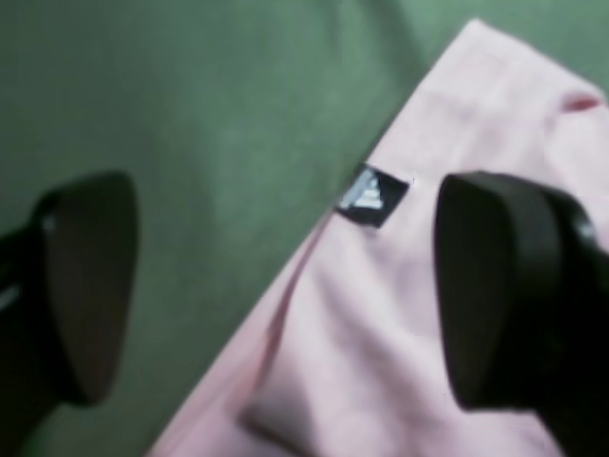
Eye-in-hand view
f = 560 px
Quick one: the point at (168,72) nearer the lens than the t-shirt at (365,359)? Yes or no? no
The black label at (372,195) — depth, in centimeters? 17.4 cm
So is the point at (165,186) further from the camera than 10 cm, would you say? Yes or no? yes
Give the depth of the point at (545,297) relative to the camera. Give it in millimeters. 77 mm
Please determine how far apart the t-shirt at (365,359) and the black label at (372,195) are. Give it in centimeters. 5.0 cm
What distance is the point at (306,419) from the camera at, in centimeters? 15.1 cm
